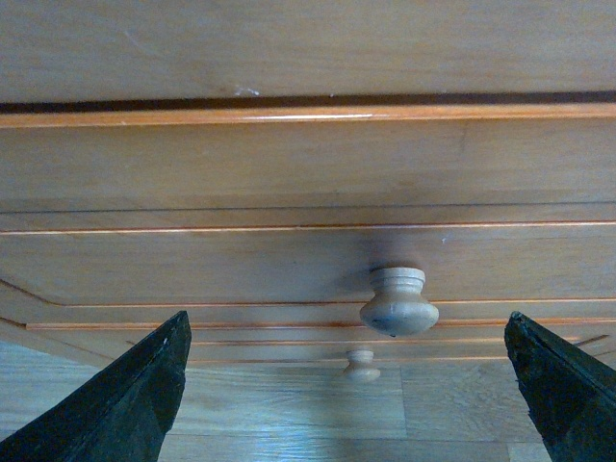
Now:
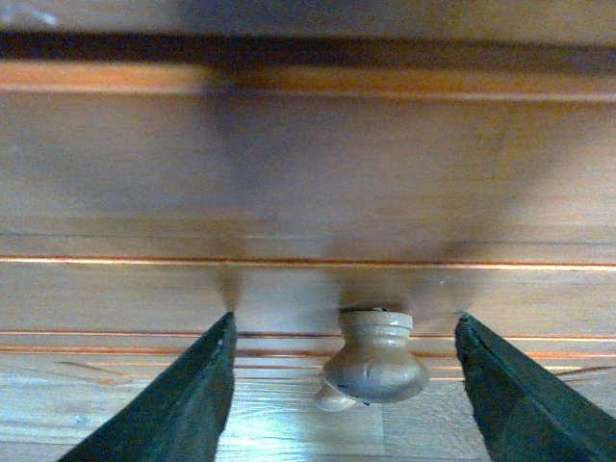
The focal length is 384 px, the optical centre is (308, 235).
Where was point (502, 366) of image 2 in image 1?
on the gripper
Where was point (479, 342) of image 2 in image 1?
on the gripper
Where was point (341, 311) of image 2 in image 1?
[370, 270]
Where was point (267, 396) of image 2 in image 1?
[293, 386]
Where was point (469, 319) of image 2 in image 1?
on the gripper
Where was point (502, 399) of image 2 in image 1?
on the gripper
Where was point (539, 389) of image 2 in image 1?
on the gripper
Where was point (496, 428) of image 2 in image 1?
on the gripper
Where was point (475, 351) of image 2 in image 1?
on the gripper
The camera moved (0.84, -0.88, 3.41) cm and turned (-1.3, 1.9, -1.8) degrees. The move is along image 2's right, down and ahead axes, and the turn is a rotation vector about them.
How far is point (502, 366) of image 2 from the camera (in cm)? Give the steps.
In image 1: it moves with the camera, so can't triangulate
Estimated depth ≈ 7.7 cm
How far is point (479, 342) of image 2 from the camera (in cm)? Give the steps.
In image 1: it moves with the camera, so can't triangulate
Estimated depth ≈ 8.4 cm
